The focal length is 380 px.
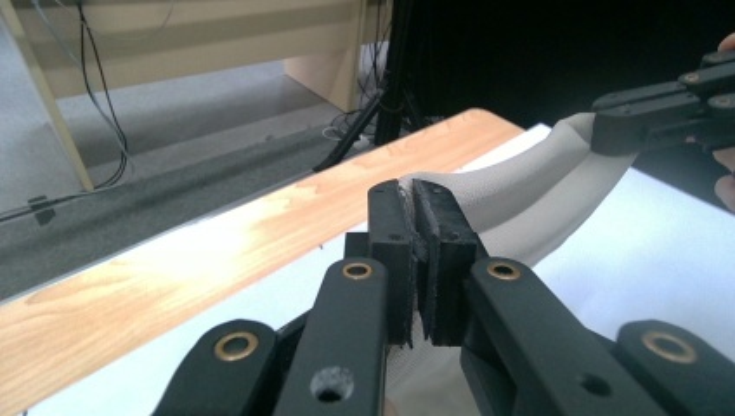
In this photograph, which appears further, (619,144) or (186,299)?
(186,299)

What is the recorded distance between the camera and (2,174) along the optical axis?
1300mm

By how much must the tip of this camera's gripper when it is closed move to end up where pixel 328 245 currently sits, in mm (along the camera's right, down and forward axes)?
(-42, 24, 203)

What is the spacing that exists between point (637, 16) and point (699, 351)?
1.024 m

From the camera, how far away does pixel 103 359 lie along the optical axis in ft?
0.806

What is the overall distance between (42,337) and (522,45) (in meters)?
1.170

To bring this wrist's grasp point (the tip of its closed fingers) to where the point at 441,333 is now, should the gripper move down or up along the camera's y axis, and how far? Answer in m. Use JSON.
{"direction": "down", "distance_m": 0.020}

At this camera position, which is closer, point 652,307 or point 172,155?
point 652,307

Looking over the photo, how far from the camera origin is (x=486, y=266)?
0.242 ft

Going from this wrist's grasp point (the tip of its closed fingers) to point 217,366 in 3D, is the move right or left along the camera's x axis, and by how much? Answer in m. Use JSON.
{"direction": "left", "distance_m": 0.031}

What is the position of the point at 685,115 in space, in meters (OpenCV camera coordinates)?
(0.141, -0.041, 0.165)

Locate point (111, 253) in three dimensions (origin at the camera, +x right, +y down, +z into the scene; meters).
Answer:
(-0.763, 0.136, 1.114)

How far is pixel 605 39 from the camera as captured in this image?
874mm

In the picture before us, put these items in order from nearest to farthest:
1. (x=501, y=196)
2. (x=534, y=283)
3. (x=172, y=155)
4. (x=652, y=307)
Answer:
(x=534, y=283) → (x=501, y=196) → (x=652, y=307) → (x=172, y=155)

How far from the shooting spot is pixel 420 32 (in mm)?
1330

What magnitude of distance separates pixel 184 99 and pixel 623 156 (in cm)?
199.5

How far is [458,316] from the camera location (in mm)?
82

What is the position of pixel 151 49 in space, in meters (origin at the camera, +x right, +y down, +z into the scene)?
(-0.684, -0.504, 1.183)

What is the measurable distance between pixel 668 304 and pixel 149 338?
16.06 inches

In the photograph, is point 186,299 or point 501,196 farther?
point 186,299

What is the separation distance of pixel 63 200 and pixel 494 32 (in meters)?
1.486

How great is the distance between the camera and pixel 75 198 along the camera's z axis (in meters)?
1.258

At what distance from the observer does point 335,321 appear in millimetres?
60

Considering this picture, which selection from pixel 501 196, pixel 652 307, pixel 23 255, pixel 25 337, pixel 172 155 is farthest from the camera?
pixel 172 155

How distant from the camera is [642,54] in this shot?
2.701 ft

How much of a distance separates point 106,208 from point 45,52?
1.579 feet

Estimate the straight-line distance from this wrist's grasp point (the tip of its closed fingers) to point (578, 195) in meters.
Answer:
0.111
